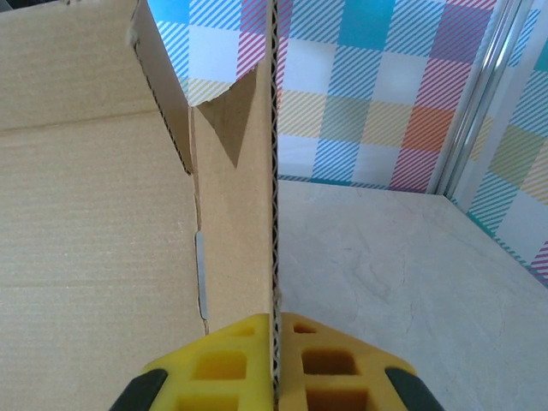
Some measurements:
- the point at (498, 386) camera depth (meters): 0.30
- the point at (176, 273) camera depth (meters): 0.16
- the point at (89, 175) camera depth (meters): 0.16
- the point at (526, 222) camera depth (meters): 0.52
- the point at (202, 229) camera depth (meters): 0.15
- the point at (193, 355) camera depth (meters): 0.07
